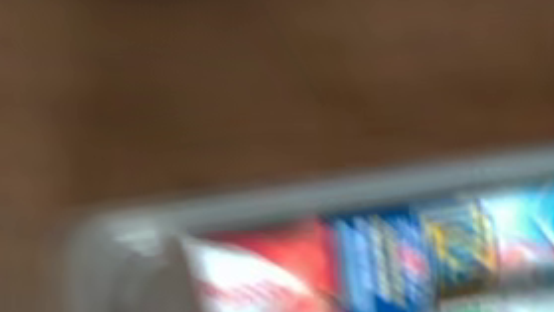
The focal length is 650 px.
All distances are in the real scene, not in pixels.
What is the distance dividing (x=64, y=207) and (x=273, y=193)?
4.48 inches

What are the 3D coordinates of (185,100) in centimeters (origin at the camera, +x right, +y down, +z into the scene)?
(-5.1, -3.0, 36.2)

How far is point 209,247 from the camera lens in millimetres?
315

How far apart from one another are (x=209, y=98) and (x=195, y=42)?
3.3cm

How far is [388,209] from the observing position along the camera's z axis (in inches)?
13.55

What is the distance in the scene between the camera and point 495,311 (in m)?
0.33

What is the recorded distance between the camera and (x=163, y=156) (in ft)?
1.16

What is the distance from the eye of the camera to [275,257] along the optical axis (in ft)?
1.04

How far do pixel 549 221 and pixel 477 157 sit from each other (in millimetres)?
57

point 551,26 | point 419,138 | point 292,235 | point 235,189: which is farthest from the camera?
point 551,26

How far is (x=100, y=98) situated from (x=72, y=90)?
0.050ft

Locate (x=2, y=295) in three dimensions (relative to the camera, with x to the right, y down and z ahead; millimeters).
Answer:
(-141, 72, 323)

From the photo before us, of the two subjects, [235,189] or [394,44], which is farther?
[394,44]

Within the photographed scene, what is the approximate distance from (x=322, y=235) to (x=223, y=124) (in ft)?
0.28

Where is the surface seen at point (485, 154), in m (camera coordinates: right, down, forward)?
(0.127, -0.001, 0.400)

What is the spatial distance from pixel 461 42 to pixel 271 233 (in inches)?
7.08

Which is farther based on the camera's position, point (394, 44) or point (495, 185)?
point (394, 44)

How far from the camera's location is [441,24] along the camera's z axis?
1.336ft

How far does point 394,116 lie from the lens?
390mm

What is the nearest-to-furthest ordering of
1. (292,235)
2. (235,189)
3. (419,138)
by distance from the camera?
1. (292,235)
2. (235,189)
3. (419,138)

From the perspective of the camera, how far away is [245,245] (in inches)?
12.45

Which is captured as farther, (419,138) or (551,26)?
(551,26)

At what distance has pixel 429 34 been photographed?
40.4 centimetres
